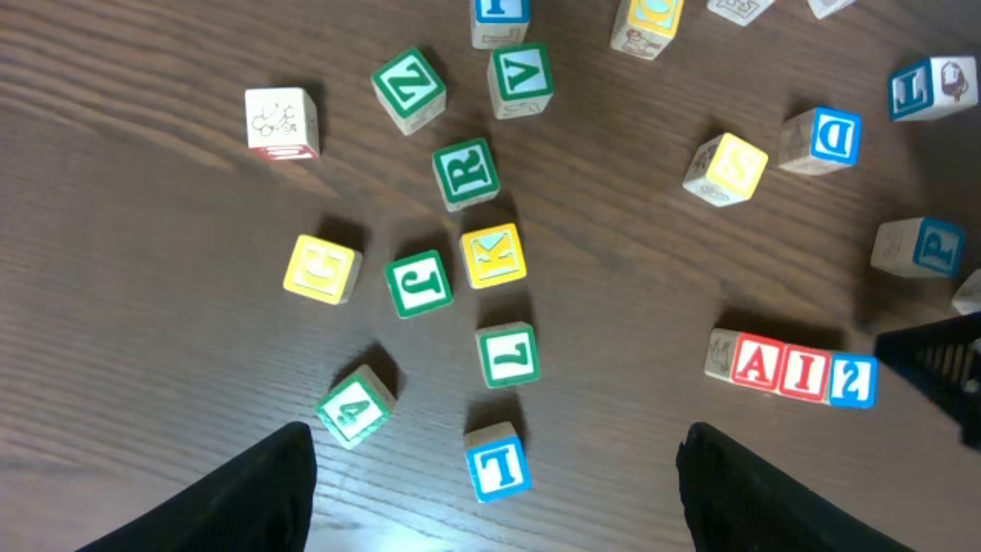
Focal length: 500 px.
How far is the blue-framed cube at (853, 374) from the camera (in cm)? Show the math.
Actual span ≈ 3.0 cm
Endpoints: (851, 406), (855, 354)
Span in the image = √((855 − 851)² + (406 − 354)²) = 52 px
Depth = focal length × actual span ÷ span in the image = 500 × 3.0 ÷ 52 = 28.8 cm
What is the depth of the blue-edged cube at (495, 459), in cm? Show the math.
Actual span ≈ 3.7 cm
Endpoints: (486, 429), (507, 496)
Span in the image = √((507 − 486)² + (496 − 429)²) = 70 px
Depth = focal length × actual span ÷ span in the image = 500 × 3.7 ÷ 70 = 26.4 cm
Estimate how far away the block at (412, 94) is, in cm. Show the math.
Actual span ≈ 3.8 cm
Endpoints: (389, 62), (431, 120)
Span in the image = √((431 − 389)² + (120 − 62)²) = 72 px
Depth = focal length × actual span ÷ span in the image = 500 × 3.8 ÷ 72 = 26.4 cm
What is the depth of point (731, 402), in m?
0.31
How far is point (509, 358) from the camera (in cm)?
26.8
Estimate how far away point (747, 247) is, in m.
0.32
